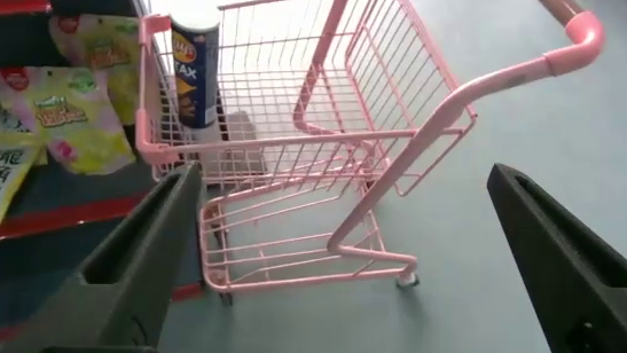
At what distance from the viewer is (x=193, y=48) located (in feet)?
1.727

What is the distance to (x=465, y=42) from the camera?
193.4cm

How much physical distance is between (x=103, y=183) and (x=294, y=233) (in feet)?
2.157

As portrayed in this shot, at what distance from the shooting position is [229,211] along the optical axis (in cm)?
122.6

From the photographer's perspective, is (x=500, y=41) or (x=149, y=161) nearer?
(x=149, y=161)

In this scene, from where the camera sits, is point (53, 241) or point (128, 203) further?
point (53, 241)

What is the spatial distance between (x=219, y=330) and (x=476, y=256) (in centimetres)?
87.0

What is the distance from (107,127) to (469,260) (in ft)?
3.752

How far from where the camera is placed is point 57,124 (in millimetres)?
621

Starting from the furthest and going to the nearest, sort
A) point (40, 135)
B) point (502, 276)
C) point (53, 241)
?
1. point (502, 276)
2. point (53, 241)
3. point (40, 135)

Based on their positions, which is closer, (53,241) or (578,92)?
(53,241)

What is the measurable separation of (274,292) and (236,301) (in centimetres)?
11.5

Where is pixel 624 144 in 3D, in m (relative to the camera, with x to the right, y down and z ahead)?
(1.364, -0.138, 1.659)

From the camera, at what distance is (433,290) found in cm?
120.7

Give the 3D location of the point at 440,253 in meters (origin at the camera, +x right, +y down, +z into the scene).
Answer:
(0.431, 0.264, 1.274)

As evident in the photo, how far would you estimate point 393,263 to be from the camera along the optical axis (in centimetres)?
120.3

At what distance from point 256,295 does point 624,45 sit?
7.579ft

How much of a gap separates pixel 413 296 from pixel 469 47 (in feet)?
4.428

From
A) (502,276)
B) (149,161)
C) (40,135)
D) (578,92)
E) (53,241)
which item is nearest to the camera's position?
(149,161)

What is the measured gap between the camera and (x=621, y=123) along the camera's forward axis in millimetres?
1728

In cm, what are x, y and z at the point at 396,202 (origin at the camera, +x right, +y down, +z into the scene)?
(29.2, 9.3, 134.4)

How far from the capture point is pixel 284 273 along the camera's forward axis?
1159 mm

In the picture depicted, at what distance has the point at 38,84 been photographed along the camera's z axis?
1.932 feet
